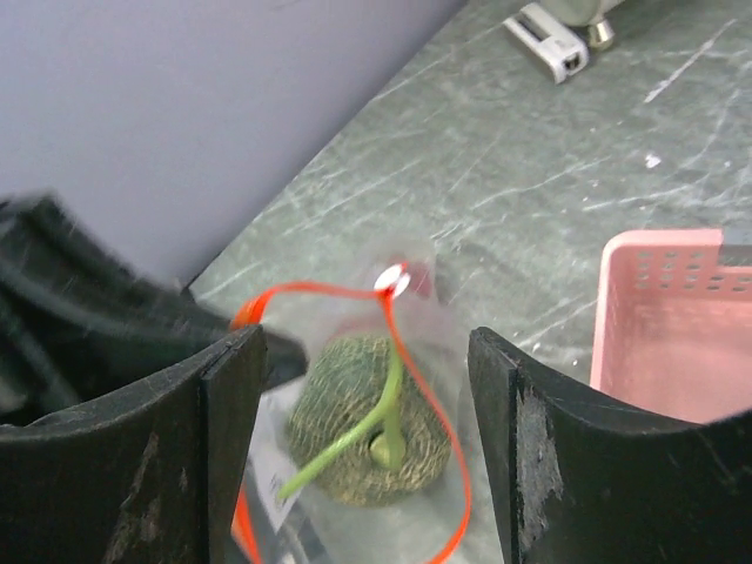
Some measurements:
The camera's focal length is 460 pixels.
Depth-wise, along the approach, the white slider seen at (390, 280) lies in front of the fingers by 0.067 m.
